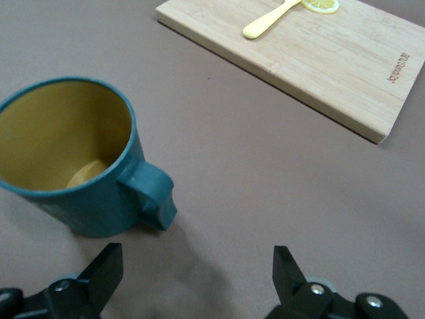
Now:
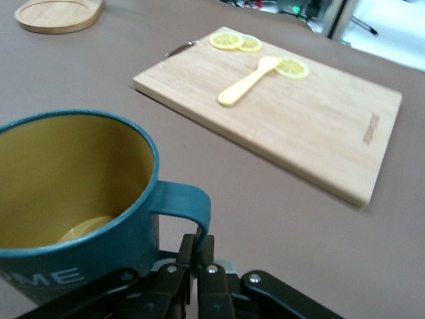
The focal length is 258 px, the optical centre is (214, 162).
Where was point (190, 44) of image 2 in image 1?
out of view
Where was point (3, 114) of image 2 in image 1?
[30, 42]
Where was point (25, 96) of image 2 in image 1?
[48, 24]
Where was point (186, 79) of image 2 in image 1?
[209, 11]
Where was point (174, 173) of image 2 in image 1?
[199, 103]
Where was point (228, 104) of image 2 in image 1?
[253, 37]
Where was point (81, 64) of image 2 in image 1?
out of view
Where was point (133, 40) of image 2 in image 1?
out of view
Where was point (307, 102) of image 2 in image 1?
[334, 39]
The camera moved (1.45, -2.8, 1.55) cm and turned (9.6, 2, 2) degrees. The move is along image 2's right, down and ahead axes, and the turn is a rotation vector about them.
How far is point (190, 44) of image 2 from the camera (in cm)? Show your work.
Match in image 1: out of view, so can't triangulate
Depth ≈ 46.5 cm
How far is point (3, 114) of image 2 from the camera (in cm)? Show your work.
Match in image 1: (30, 42)
Lens distortion: small
With the camera's turn undone = (30, 42) rotated by (-9.6, -2, -2) degrees = (24, 95)
Disparity in x = 24 - 3 = 21 px
Pixels from centre = 24 - 214 = -190 px
Depth = (focal length * move right - pixels from centre * move ahead) / disparity = (258 * 1.45 - (-190) * 1.55) / 21 = (374.1 - (-294.5)) / 21 = 668.6 / 21 = 31.8 cm
